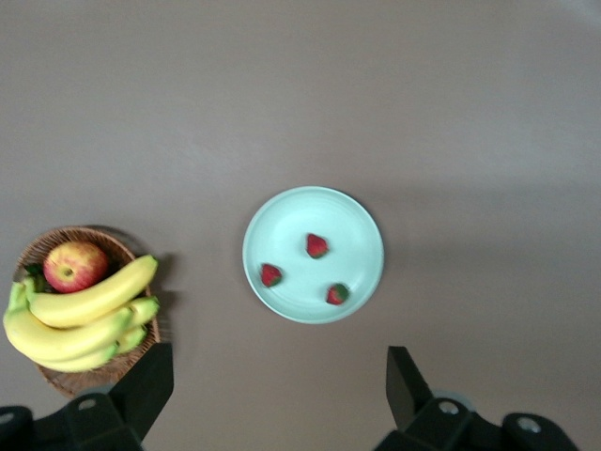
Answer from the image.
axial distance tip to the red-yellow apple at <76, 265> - 32.0 centimetres
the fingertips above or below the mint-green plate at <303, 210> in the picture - below
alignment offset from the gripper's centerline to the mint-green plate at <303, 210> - right 1.0 centimetres and up 5.7 centimetres
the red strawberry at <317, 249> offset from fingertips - right 3.0 centimetres, up 0.4 centimetres and forward 35.0 centimetres
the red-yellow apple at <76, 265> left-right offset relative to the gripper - left 29.5 centimetres
